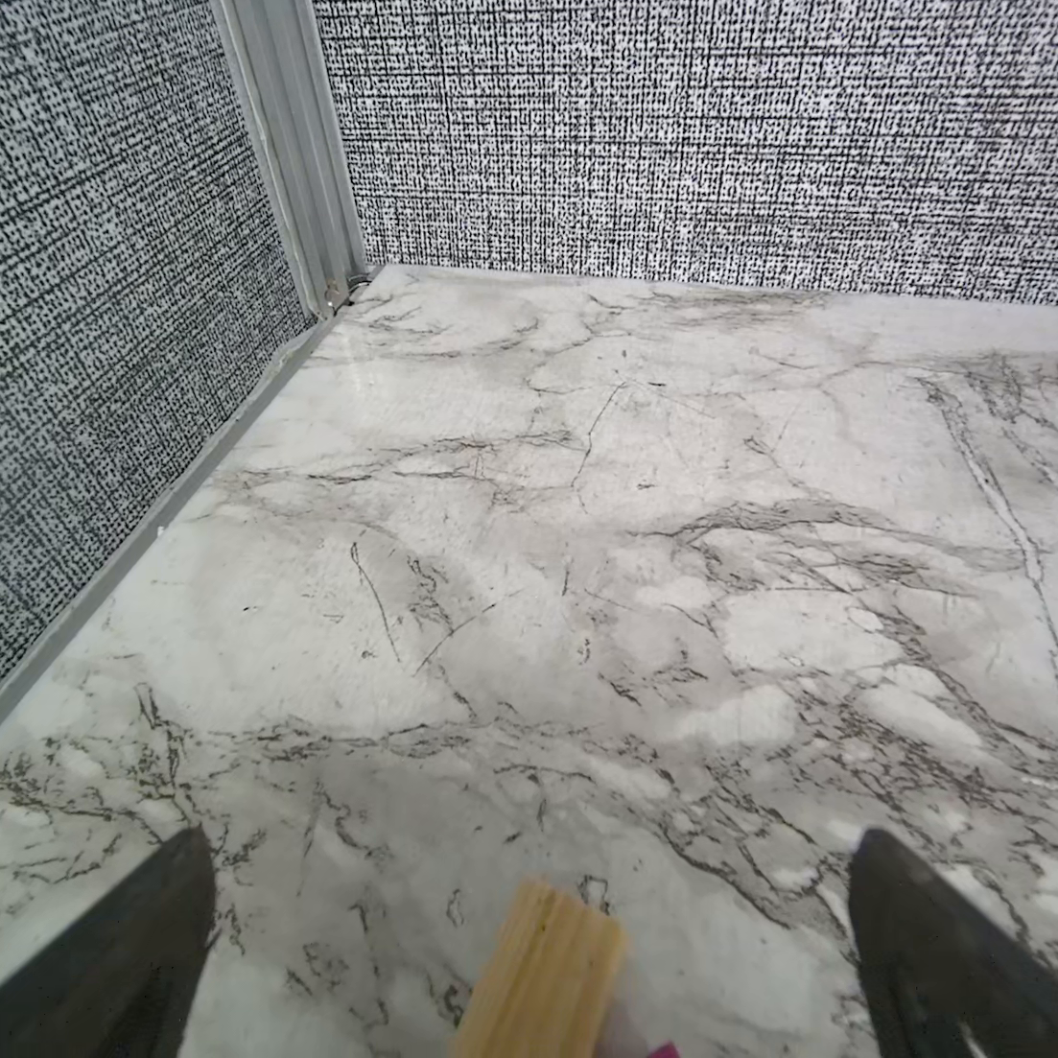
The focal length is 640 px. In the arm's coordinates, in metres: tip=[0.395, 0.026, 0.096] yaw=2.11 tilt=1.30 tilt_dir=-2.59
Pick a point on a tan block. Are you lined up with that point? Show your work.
Tan block: at (540, 968)
Spot straight below the gripper: (537, 1012)
Gap right in the picture ≈ 0.002 m
Gap up in the picture ≈ 0.008 m
Picture right, in the arm's axes = (cos(yaw), sin(yaw)) = (cos(2.11), sin(2.11)) = (-0.513, 0.858)
Picture up, in the arm's axes = (-sin(yaw), cos(yaw)) = (-0.858, -0.513)
Move = gap right * picture right + gap up * picture up = 0.002 * (-0.513, 0.858) + 0.008 * (-0.858, -0.513) = (-0.008, -0.002) m
Target = tip + move = (0.395, 0.026) + (-0.008, -0.002) = (0.387, 0.024) m
Length of the move = sqrt((-0.008)^2 + (-0.002)^2) = 0.008 m
Lined up (within 0.02 m)? 0.008 < 0.02, so yes
